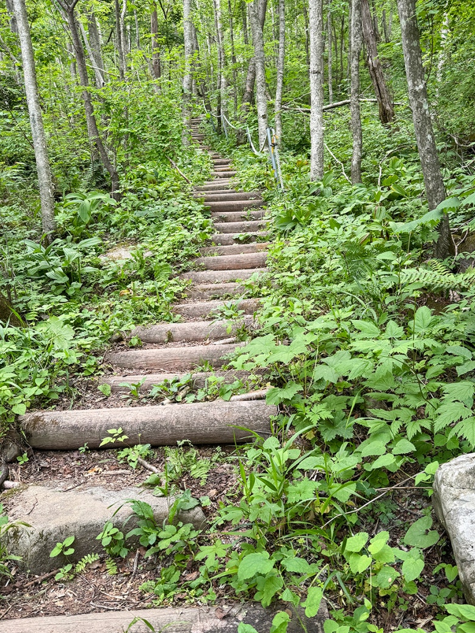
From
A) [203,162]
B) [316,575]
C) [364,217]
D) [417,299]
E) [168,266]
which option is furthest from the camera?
[203,162]

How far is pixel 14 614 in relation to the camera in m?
2.27

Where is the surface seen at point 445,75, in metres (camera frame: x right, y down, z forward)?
(2.97, -3.42, 6.36)

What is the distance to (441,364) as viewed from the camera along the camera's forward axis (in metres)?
2.66

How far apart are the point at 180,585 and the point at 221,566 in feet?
0.83

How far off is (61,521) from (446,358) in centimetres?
263

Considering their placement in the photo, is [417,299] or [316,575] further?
[417,299]

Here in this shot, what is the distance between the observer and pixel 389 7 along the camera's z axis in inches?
783

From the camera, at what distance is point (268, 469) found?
2.65 m

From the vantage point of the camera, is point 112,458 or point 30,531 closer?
point 30,531

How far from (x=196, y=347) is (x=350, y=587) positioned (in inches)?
105

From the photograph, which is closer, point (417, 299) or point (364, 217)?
point (417, 299)

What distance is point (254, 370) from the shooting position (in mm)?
3697

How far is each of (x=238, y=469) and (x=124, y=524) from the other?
0.82 m

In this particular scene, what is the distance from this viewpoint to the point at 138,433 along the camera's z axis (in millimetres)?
3312

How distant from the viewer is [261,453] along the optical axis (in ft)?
8.88

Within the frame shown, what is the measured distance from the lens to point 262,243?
6.61 m

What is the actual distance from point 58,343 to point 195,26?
2077 centimetres

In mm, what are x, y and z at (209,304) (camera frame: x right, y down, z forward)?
(-341, -131, 5251)

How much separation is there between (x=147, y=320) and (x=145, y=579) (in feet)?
9.96

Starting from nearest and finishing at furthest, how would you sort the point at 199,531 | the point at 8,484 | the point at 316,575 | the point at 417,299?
the point at 316,575, the point at 199,531, the point at 8,484, the point at 417,299

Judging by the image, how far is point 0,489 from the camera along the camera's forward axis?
119 inches

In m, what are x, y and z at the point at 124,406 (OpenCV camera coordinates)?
(-0.98, 0.78, 3.74)
